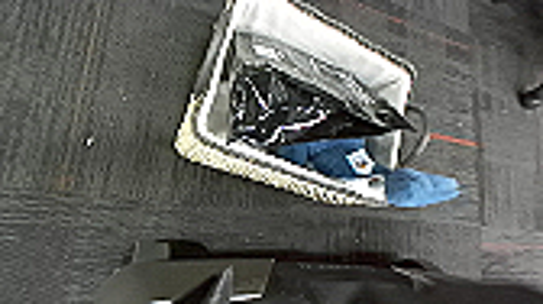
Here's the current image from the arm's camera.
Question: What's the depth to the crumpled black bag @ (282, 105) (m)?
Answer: 0.383m

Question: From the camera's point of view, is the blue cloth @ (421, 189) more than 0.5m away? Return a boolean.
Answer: false

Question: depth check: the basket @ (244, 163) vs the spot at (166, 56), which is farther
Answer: the spot at (166, 56)

